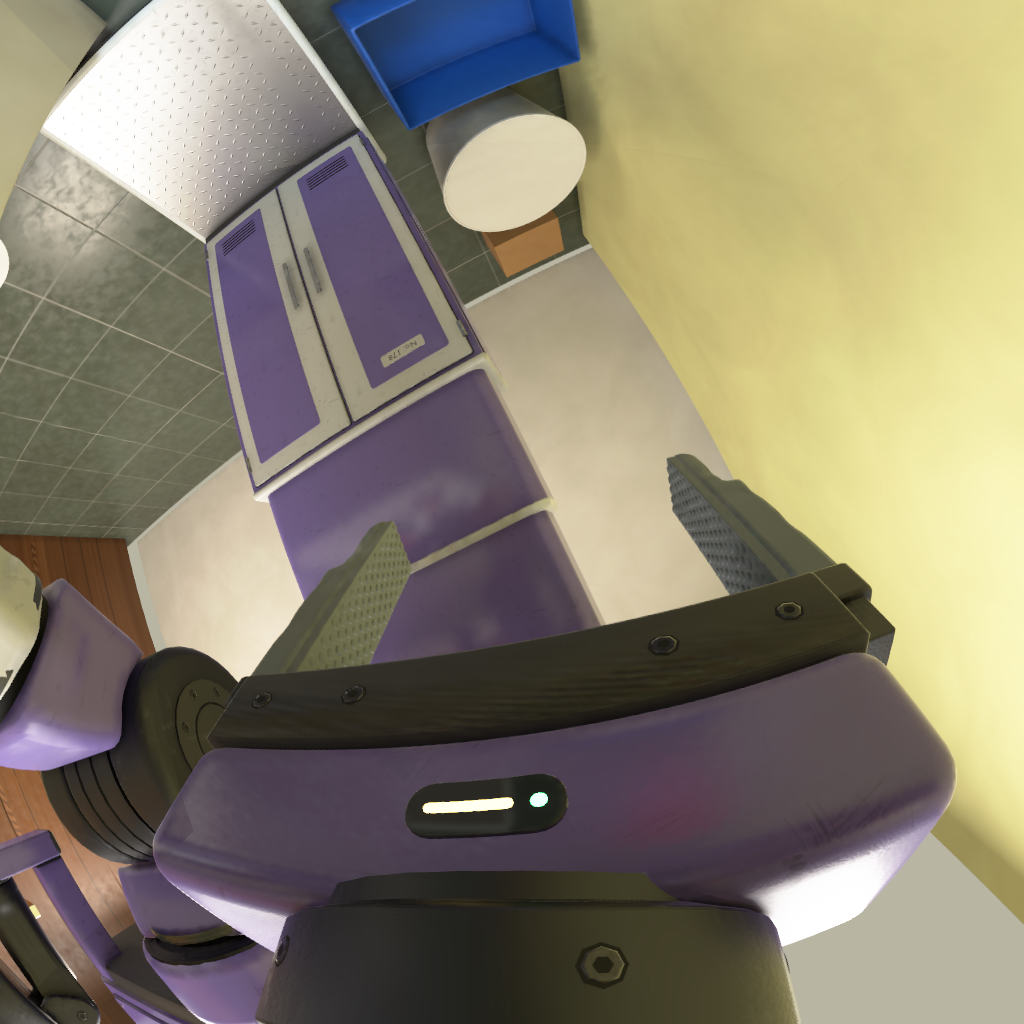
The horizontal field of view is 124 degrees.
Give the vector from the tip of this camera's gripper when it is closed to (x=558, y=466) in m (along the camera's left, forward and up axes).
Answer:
(-0.193, 1.840, 0.198)

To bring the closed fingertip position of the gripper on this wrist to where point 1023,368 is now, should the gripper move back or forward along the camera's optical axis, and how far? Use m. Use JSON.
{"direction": "forward", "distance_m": 0.121}

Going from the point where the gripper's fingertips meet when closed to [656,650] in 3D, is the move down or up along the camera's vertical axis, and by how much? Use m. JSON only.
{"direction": "down", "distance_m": 0.018}

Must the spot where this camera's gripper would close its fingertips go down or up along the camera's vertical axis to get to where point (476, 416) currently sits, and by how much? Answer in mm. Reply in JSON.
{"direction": "up", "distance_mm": 149}

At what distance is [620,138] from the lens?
3.286 feet

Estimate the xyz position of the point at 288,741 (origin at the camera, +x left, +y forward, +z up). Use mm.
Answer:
(36, 63, -37)

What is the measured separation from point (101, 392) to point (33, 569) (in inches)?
53.39

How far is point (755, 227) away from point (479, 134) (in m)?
0.689

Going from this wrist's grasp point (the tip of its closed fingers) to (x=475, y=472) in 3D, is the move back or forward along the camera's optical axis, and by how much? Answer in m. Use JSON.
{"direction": "forward", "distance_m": 0.525}

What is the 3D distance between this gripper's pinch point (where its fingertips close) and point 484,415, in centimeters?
55.1

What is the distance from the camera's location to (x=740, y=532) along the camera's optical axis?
109mm

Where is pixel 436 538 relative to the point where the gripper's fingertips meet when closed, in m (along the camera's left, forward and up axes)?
(0.124, 0.531, -0.039)

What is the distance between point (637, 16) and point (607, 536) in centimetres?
180.2

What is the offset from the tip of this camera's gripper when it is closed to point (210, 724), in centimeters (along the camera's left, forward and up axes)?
(17.0, 1.4, -11.2)

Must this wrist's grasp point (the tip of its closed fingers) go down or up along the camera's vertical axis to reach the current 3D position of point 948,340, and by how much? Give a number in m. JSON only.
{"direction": "up", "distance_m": 0.240}

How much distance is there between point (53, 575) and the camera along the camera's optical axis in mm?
1770

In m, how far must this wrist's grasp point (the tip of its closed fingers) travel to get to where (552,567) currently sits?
0.509

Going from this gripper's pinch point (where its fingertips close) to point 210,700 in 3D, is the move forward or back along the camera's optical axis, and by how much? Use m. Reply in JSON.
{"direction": "forward", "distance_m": 0.025}

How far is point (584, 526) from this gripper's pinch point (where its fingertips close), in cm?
182.8

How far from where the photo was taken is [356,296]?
0.764 metres
